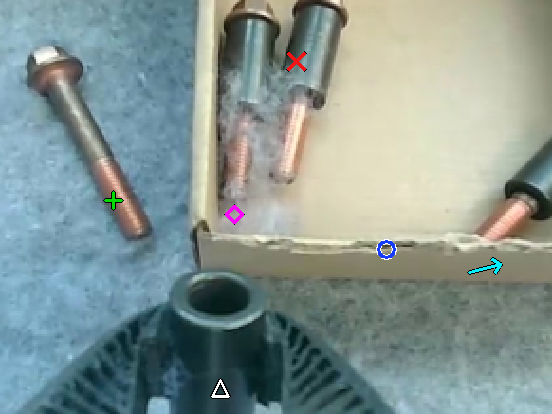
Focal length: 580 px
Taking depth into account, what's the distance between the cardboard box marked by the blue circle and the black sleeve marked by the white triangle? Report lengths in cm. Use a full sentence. The Euclidean distance from the cardboard box marked by the blue circle to the black sleeve marked by the white triangle measures 6.0 cm.
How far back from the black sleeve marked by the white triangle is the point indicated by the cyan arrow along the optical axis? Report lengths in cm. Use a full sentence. The extra depth of the point indicated by the cyan arrow over the black sleeve marked by the white triangle is 6.0 cm.
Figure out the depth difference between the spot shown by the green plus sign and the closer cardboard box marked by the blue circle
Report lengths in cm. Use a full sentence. Along the optical axis, the spot shown by the green plus sign is offset behind the cardboard box marked by the blue circle by 4.0 cm.
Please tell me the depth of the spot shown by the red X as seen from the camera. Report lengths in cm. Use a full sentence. The camera is separated from the spot shown by the red X by 20.5 cm.
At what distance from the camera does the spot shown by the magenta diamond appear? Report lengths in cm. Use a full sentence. The range from the camera to the spot shown by the magenta diamond is 19.6 cm.
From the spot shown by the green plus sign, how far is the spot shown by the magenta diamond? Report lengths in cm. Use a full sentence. distance from the spot shown by the green plus sign to the spot shown by the magenta diamond is roughly 4.1 cm
